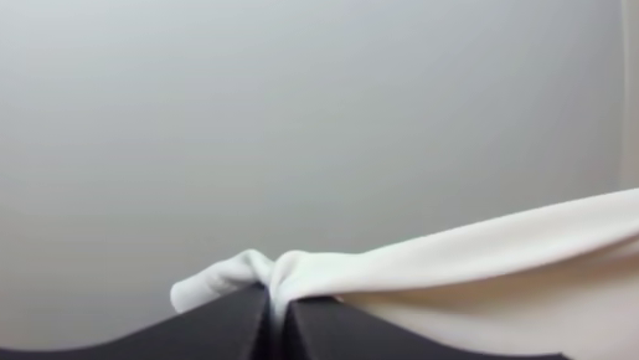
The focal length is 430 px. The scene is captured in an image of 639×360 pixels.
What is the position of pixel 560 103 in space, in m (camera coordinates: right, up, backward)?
(0.549, 0.170, -0.852)

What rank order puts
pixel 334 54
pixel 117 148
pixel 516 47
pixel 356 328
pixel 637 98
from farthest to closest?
pixel 637 98 → pixel 516 47 → pixel 334 54 → pixel 117 148 → pixel 356 328

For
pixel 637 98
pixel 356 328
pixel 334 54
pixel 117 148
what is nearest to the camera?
pixel 356 328

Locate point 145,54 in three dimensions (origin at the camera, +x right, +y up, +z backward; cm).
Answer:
(-25.2, 18.7, -57.4)

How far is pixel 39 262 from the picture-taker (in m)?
0.556

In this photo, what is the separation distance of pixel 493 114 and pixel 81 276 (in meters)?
0.794

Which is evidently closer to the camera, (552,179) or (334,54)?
(334,54)

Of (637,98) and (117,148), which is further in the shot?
(637,98)

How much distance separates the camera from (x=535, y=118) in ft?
2.727

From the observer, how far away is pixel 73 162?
1.829 feet

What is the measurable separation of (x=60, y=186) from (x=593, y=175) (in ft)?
3.750

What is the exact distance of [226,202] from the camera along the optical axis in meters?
0.645

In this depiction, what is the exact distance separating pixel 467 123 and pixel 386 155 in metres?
0.184

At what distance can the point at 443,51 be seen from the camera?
737mm

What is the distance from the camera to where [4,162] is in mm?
518

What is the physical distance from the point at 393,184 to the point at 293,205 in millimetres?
182

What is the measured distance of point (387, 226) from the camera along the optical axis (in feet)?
2.438

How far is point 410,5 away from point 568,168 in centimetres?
53.9

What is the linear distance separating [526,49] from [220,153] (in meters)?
0.659

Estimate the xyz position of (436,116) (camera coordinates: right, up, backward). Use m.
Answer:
(0.211, 0.114, -0.748)

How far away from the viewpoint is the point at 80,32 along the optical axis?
535 mm

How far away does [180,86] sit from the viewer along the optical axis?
0.598 metres

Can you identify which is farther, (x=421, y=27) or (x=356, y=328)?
(x=421, y=27)
